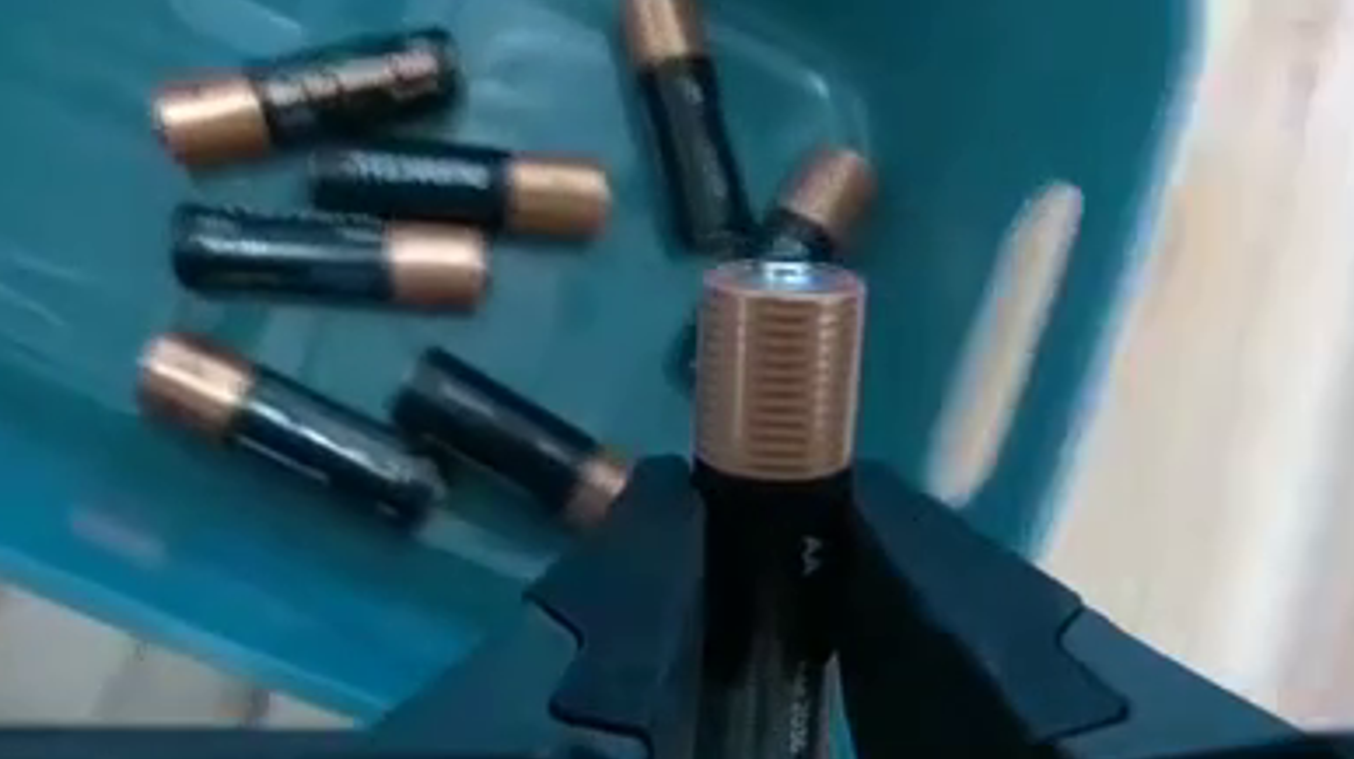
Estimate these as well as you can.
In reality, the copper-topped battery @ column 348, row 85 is 1.4 centimetres wide.
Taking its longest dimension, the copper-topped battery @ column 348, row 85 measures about 4.9 centimetres.
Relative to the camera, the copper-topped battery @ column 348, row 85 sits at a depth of 18.7 centimetres.
